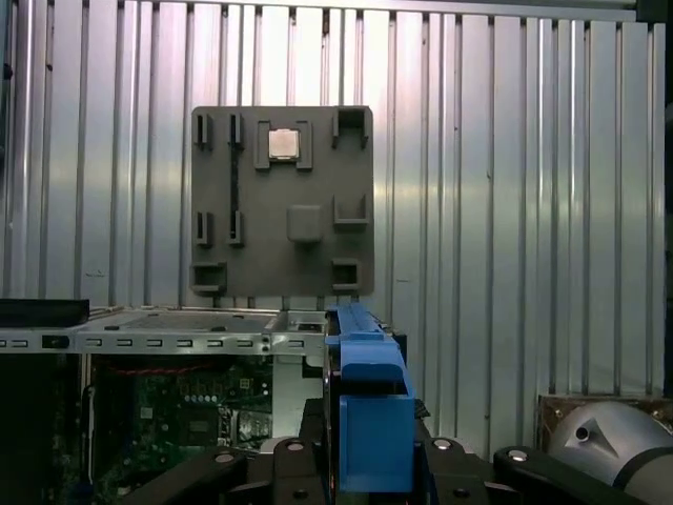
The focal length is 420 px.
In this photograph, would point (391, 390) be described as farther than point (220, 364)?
No

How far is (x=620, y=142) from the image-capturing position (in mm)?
506

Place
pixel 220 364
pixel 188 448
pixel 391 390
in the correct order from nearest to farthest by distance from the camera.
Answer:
pixel 391 390 < pixel 220 364 < pixel 188 448

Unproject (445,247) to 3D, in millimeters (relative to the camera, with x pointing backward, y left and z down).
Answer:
(-493, -131, -11)

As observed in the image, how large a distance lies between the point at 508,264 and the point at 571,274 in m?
0.079

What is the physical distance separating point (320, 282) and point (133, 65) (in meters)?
0.335

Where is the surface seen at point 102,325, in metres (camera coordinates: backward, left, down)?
(-0.331, 0.185, 0.055)

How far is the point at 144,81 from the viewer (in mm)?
482

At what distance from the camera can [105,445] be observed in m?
0.405

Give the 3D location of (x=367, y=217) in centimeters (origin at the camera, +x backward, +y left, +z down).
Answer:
(-44.6, -3.6, -4.3)

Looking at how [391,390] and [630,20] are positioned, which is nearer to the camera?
[391,390]

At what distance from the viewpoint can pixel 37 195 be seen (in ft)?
1.560

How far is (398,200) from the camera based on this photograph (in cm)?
49.2

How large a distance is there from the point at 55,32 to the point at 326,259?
1.352 feet

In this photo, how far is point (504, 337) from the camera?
19.43 inches

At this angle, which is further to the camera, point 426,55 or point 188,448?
point 426,55

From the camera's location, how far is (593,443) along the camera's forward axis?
444 mm

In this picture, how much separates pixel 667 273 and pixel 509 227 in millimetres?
205

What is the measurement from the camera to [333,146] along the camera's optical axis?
474mm

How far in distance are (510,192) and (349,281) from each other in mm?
225

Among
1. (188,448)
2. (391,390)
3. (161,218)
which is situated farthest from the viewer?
(161,218)

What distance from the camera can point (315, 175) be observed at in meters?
0.480

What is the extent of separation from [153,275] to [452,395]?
376mm
